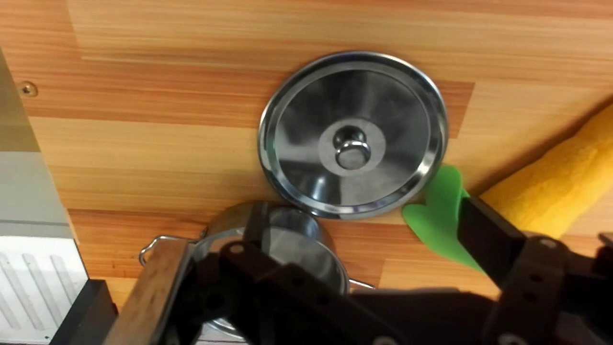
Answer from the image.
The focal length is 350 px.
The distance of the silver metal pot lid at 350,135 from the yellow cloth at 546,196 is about 0.098 m.
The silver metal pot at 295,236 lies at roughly 0.191 m from the camera.
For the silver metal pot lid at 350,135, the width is 0.098 m.
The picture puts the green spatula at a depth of 0.196 m.
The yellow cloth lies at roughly 0.169 m from the camera.
